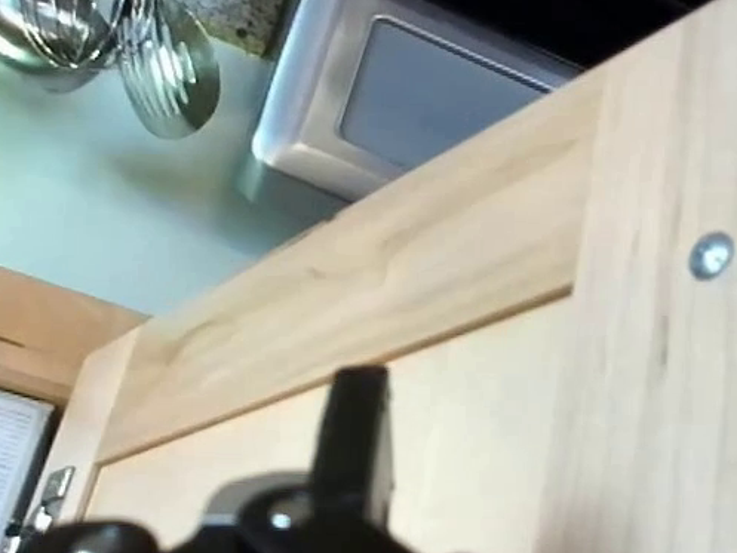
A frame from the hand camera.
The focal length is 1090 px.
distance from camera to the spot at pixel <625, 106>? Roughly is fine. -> Somewhere near 0.22 m.
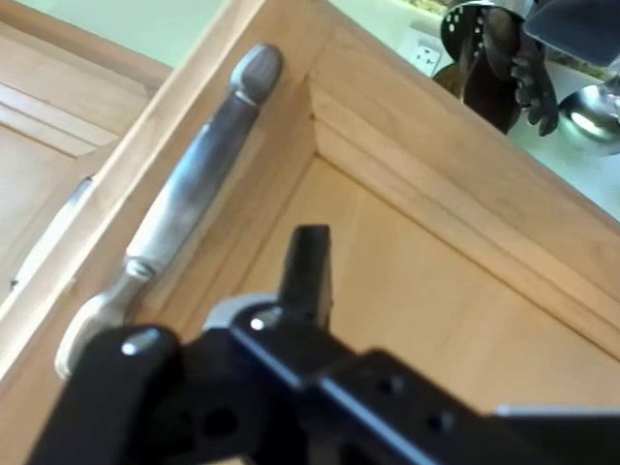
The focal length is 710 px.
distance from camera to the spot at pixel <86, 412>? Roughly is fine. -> Somewhere near 0.10 m.
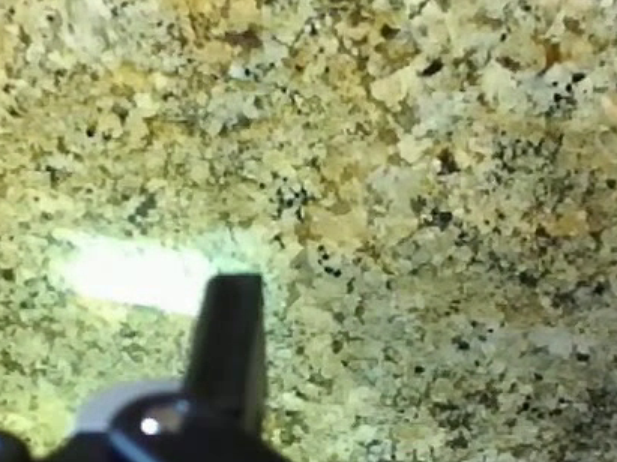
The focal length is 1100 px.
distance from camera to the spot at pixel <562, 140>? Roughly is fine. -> Somewhere near 0.58 m.
